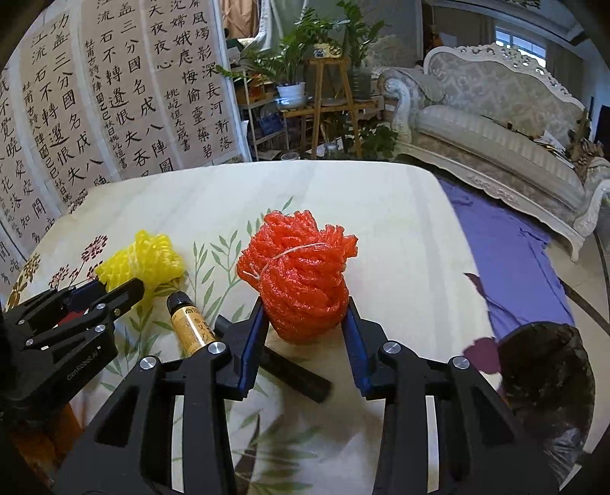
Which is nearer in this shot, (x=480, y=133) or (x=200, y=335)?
(x=200, y=335)

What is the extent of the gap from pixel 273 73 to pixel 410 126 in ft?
3.118

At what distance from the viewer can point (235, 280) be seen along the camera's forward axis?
184 mm

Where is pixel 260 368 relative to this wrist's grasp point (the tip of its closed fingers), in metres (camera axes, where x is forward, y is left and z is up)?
(0.002, 0.030, -0.041)

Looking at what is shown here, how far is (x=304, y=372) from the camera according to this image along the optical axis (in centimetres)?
12.3

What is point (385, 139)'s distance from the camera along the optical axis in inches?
51.83

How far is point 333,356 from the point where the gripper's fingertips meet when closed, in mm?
36

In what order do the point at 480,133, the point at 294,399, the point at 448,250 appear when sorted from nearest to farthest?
the point at 294,399, the point at 448,250, the point at 480,133

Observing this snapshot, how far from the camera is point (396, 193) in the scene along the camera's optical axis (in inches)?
9.66

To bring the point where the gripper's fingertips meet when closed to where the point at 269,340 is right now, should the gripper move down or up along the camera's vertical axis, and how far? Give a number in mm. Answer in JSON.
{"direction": "down", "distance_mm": 26}

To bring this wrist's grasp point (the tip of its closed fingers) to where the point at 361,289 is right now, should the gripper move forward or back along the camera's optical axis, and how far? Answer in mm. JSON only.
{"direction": "forward", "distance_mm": 37}

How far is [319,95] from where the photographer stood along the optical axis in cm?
104.6

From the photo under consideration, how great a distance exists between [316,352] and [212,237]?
153mm

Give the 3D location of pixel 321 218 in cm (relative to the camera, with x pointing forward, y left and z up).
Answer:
(22.6, -1.5, 2.7)

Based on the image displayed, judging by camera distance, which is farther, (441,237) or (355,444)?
(441,237)

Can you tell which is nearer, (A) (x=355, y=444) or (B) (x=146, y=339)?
(A) (x=355, y=444)

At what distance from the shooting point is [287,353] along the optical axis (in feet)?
0.453

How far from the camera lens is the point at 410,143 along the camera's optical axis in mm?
1400

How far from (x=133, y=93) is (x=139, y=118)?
117 mm

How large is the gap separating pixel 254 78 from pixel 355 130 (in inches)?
27.53

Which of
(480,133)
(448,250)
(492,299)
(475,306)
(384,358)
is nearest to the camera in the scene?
(384,358)

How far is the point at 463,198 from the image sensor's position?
121.1 centimetres

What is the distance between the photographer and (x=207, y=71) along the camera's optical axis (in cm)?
76.5

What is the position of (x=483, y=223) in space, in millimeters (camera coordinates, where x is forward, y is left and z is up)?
(1047, -1003, 126)

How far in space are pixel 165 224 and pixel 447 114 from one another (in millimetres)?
1580

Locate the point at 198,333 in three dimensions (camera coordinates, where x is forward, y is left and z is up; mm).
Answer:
(128, 67, -54)

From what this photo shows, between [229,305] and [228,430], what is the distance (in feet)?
0.303
